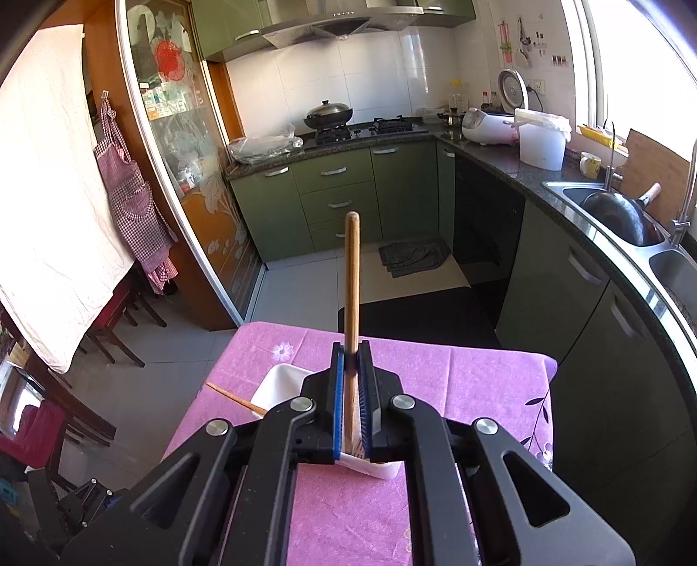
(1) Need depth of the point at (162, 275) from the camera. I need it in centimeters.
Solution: around 115.1 cm
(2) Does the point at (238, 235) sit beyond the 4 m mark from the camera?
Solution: no
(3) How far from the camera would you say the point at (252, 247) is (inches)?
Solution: around 71.3 in
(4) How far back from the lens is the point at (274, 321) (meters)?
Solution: around 1.566 m
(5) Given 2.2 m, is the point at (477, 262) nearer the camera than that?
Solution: yes
